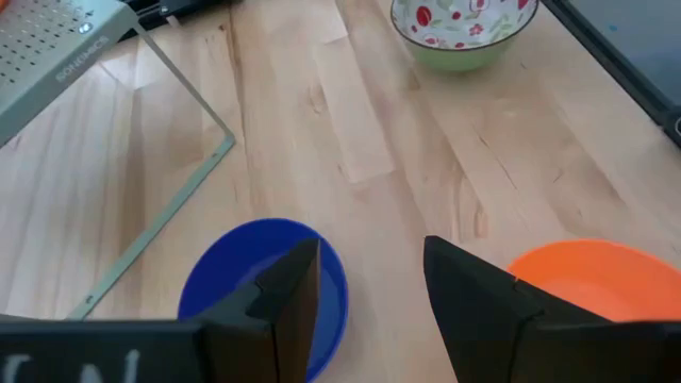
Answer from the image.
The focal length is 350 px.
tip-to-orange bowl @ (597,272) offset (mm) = right 144, down 60, forward 82
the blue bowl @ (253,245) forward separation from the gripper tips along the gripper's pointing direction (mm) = 137
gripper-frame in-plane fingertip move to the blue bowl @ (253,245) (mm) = left 79, down 70
